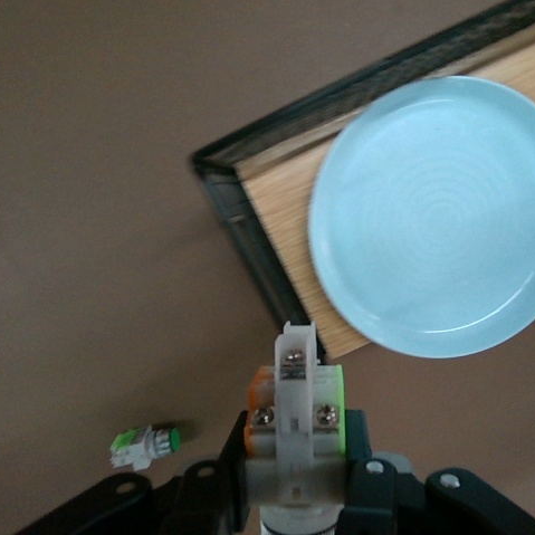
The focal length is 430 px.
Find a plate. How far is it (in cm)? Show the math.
Pixel: (446, 210)
Edges: (446, 78), (446, 356)
Span in pixels = 356 - 78 = 278 px
Actual span: about 18.6 cm
Depth = focal length * actual span / span in pixels = 430 * 18.6 / 278 = 28.8 cm
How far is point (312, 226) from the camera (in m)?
0.281
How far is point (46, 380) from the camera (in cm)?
46.1
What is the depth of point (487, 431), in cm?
52.5
